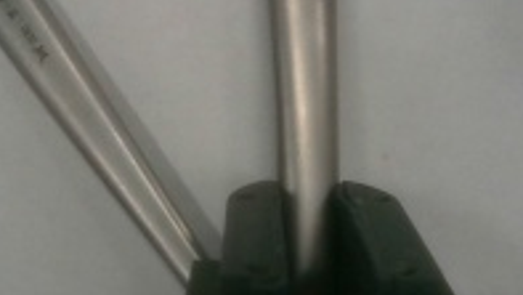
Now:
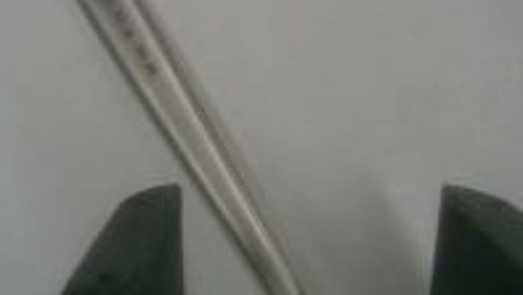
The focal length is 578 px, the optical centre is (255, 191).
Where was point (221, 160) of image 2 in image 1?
[130, 153]
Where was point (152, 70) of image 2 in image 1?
[43, 54]
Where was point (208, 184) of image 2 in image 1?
[117, 181]
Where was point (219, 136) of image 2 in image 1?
[126, 125]
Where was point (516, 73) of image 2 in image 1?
[458, 26]
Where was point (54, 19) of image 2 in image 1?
out of view
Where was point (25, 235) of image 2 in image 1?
out of view
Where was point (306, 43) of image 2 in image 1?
[218, 9]
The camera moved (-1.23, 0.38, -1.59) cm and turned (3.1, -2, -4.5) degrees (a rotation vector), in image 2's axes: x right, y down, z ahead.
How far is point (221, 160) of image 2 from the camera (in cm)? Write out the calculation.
In image 1: (130, 153)
Lens distortion: small
Without the rotation = (130, 153) rotated by (-3.1, 2, 4.5) degrees = (153, 176)
Disparity in x = 153 - 221 = -68 px
Pixels from centre = 153 - 255 = -102 px
Depth = (focal length × move right - pixels from centre × move ahead) / disparity = (578 × (-1.23) - (-102) × (-1.59)) / (-68) = (-710.94 - 162.18) / (-68) = -873.12 / (-68) = 12.8 cm
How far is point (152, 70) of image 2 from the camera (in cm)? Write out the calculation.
In image 1: (43, 54)
Lens distortion: small
Without the rotation = (43, 54) rotated by (-3.1, 2, 4.5) degrees = (78, 73)
Disparity in x = 78 - 152 = -74 px
Pixels from centre = 78 - 255 = -177 px
Depth = (focal length × move right - pixels from centre × move ahead) / disparity = (578 × (-1.23) - (-177) × (-1.59)) / (-74) = (-710.94 - 281.43) / (-74) = -992.37 / (-74) = 13.4 cm
